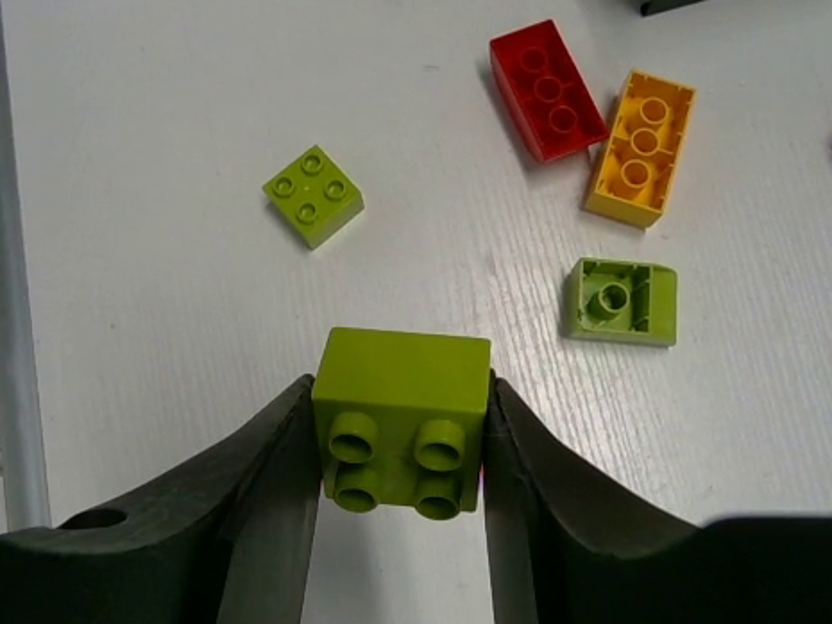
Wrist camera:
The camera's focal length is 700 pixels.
Taking the orange-yellow brick near (643,145) as reference, does the yellow-green square lie to the right or left of it in the picture?
Left
In the camera image, is the yellow-green brick near (401,403) up or down from the yellow-green square?
Down
Relative to the red brick near (544,90), is the yellow-green brick near (401,403) closer to or farther from the camera?
Closer
